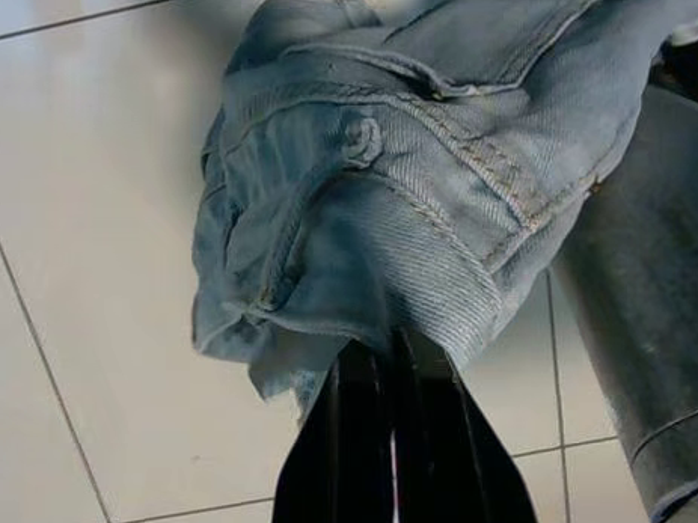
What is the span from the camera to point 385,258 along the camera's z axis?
136 millimetres

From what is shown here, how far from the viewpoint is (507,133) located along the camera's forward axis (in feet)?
0.554

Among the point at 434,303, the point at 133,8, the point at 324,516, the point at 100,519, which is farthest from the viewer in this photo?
the point at 100,519

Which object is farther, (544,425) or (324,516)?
(544,425)

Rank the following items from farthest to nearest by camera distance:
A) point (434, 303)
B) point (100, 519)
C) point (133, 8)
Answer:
1. point (100, 519)
2. point (133, 8)
3. point (434, 303)

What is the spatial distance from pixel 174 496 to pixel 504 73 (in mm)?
702

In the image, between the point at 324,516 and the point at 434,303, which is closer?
the point at 324,516

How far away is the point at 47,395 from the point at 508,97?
67.8 centimetres

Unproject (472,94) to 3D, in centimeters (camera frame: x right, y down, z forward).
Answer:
(3.5, -4.8, 17.7)

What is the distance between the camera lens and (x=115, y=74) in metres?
0.560

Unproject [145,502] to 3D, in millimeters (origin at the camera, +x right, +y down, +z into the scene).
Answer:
(-252, 299, 745)

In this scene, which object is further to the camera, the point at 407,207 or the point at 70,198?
the point at 70,198

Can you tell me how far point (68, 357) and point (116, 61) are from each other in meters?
0.331

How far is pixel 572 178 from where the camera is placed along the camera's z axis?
17.4cm

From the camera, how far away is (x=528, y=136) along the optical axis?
6.75 inches

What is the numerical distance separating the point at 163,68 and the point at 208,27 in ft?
0.184

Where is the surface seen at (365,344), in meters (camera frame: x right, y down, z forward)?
(0.003, 0.014, 0.106)

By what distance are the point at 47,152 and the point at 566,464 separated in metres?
0.661

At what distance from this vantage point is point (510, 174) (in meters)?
0.160

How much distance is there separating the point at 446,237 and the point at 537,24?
0.102 metres

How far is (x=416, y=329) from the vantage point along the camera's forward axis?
0.113 m

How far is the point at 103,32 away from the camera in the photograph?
1.797ft

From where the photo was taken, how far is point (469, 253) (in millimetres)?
142
